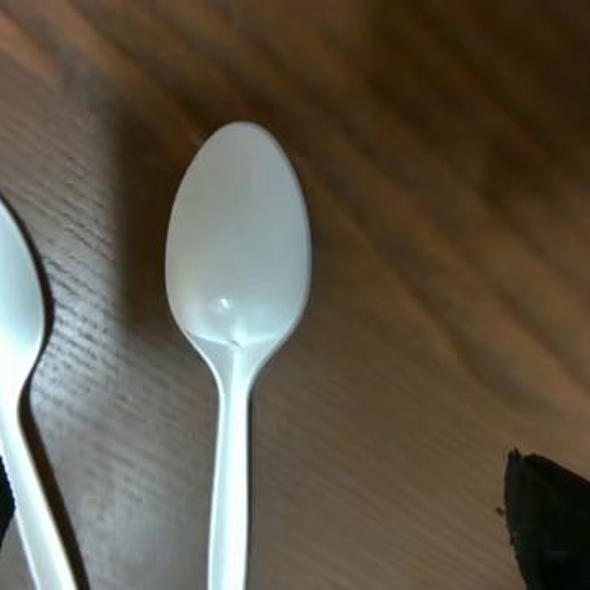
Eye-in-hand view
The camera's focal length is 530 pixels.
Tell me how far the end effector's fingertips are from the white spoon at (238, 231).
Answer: 6.5 cm
